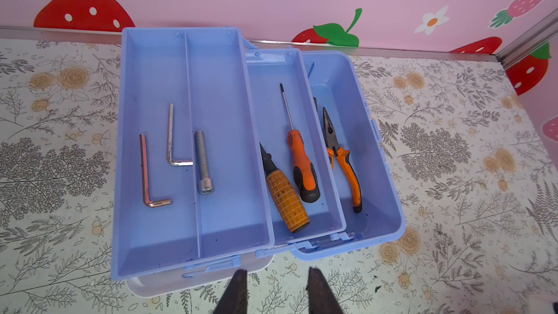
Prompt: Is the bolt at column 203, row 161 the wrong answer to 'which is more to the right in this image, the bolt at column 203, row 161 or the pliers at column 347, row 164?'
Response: Yes

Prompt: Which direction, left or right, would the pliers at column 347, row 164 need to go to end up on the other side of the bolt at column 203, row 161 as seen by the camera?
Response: Left

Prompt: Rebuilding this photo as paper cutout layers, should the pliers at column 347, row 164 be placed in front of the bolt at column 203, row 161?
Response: No

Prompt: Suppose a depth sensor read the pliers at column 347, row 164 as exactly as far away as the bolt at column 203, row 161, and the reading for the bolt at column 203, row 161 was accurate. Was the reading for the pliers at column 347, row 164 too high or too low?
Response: Too low

